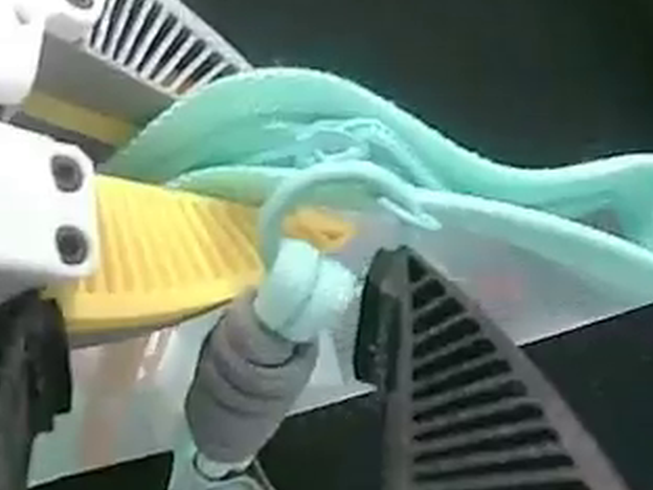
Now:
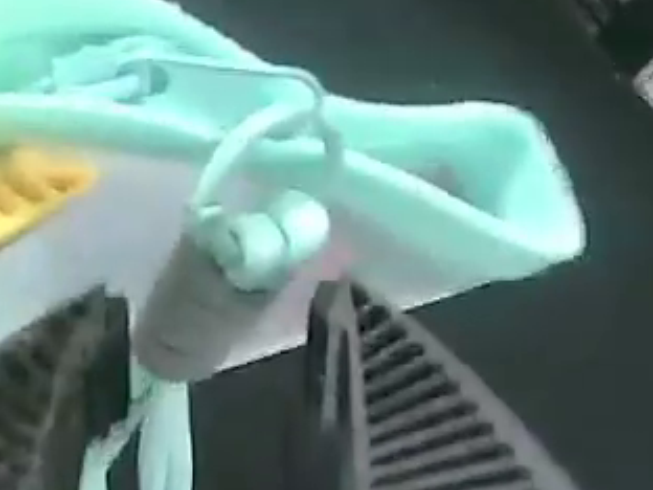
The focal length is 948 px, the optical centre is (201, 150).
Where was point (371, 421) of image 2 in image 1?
on the gripper
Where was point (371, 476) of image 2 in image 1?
on the gripper
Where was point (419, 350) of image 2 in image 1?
on the gripper
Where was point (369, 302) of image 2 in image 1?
on the gripper
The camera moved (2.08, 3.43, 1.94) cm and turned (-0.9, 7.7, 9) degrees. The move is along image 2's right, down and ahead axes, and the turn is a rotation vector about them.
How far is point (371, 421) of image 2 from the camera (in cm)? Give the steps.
Match in image 1: it moves with the camera, so can't triangulate
Depth by eye ≈ 9.7 cm
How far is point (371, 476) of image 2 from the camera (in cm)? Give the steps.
Match in image 1: it moves with the camera, so can't triangulate
Depth by eye ≈ 9.0 cm
